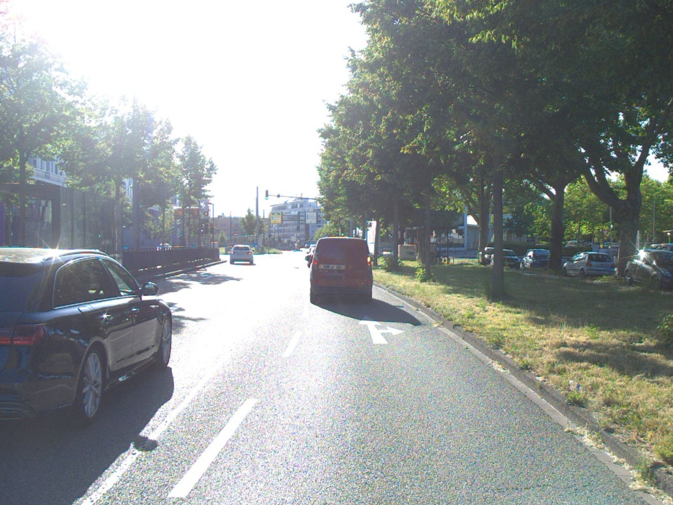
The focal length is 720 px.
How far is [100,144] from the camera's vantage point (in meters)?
27.0

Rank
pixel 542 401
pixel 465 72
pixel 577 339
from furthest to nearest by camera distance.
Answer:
pixel 465 72 → pixel 577 339 → pixel 542 401

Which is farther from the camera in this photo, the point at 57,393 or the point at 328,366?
the point at 328,366

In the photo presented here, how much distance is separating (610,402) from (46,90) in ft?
53.0

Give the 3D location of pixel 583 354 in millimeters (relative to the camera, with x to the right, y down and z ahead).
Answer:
(3380, 1334, 9692)

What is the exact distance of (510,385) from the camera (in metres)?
8.68

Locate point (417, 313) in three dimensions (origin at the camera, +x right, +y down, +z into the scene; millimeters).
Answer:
(2100, 1484, 18420)

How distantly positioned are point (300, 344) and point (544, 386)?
199 inches

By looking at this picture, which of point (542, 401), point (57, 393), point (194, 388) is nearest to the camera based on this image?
point (57, 393)

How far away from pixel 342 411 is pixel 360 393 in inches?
43.6

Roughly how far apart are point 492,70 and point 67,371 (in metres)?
9.37

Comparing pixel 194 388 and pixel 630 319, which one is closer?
pixel 194 388

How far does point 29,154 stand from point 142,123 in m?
8.69

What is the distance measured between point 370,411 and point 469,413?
972mm

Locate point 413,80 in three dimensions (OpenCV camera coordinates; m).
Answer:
(1.79, -3.82, 16.68)

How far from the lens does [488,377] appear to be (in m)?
9.09

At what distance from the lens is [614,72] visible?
498 inches

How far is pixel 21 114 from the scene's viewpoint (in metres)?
17.4

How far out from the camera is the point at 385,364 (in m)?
10.0

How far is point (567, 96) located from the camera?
1649 cm

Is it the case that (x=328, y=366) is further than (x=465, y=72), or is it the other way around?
(x=465, y=72)

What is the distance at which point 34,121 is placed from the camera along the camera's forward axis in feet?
59.2

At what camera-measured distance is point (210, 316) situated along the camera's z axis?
1647 cm
